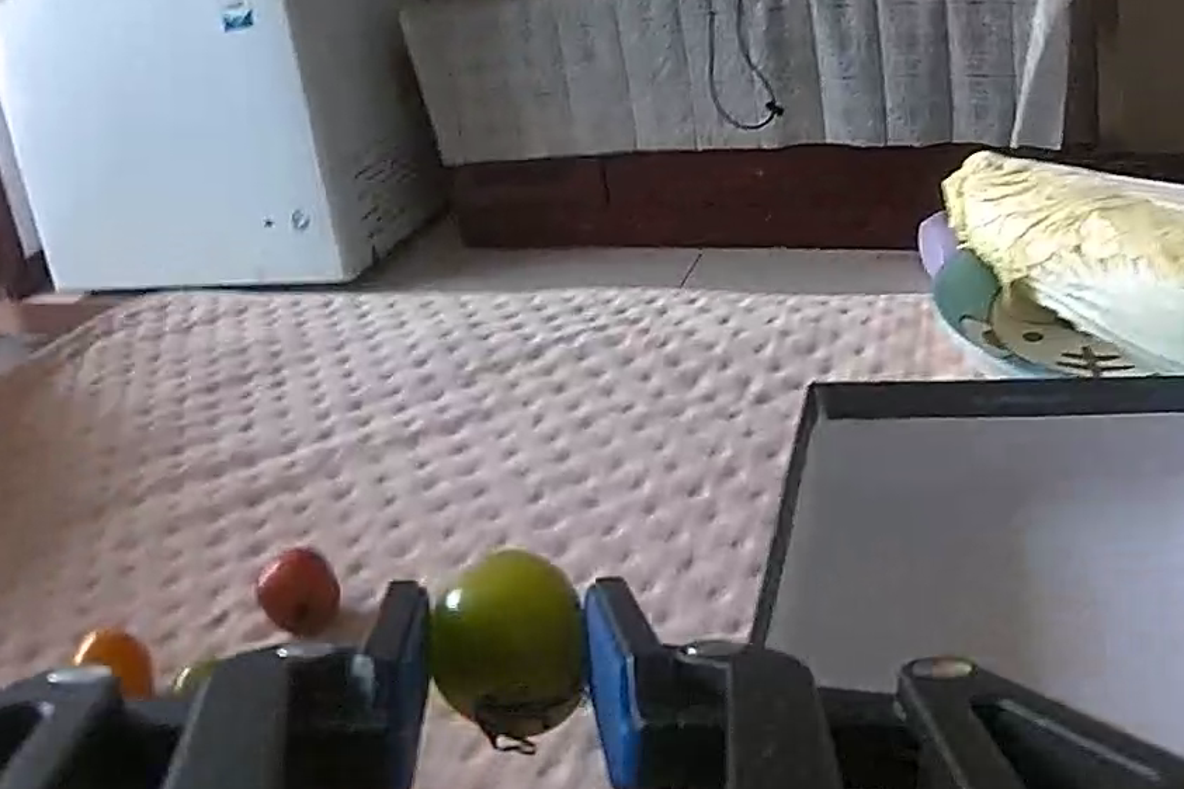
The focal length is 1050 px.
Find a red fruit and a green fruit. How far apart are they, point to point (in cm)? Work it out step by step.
Red fruit: at (299, 591), depth ≈ 36.8 cm
Green fruit: at (510, 624), depth ≈ 13.3 cm
Difference across the image ≈ 9.1 cm
Depth difference = 36.8 - 13.3 = 23.5 cm
Total distance = √(difference across the image² + depth difference²) = √(9.1² + 23.5²) = 25.2 cm
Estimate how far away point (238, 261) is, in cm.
209.8
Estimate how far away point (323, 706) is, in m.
0.09
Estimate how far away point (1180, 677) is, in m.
0.26
